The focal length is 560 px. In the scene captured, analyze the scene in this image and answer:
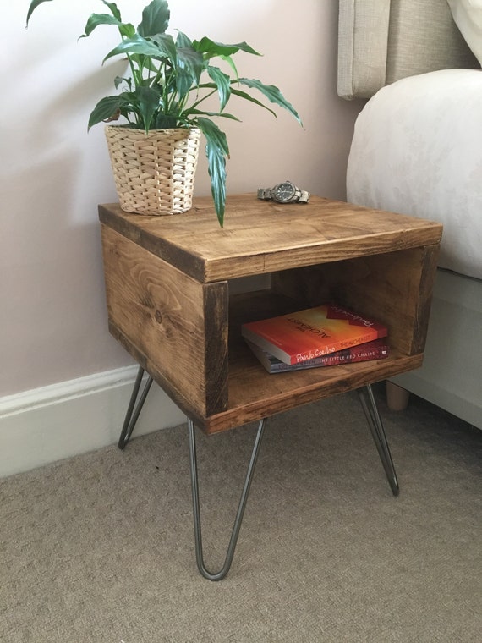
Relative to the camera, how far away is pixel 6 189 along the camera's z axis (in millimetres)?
922

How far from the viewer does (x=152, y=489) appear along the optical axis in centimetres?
100

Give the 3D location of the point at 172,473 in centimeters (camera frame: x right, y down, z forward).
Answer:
(-13, 28, 105)

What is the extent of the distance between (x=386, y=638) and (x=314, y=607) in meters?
0.10

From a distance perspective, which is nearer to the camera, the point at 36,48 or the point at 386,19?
the point at 36,48

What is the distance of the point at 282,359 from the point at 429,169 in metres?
0.41

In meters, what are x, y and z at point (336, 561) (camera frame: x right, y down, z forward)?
(0.14, 0.36, 0.84)

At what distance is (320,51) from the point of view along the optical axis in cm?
115

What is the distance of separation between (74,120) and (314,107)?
511 millimetres

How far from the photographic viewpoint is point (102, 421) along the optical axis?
3.67ft

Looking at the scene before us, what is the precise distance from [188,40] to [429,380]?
72 cm

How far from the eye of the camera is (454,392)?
102 centimetres

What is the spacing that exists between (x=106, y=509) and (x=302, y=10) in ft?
3.32

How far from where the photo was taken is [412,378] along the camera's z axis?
3.60 feet

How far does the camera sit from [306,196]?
96 centimetres

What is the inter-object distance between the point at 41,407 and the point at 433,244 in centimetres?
74

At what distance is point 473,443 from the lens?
113 cm

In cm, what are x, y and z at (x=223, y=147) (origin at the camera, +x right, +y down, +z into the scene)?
(-2, -24, 76)

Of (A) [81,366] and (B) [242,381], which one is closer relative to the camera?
(B) [242,381]

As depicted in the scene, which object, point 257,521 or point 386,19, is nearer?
point 257,521

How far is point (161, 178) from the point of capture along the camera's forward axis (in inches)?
32.5
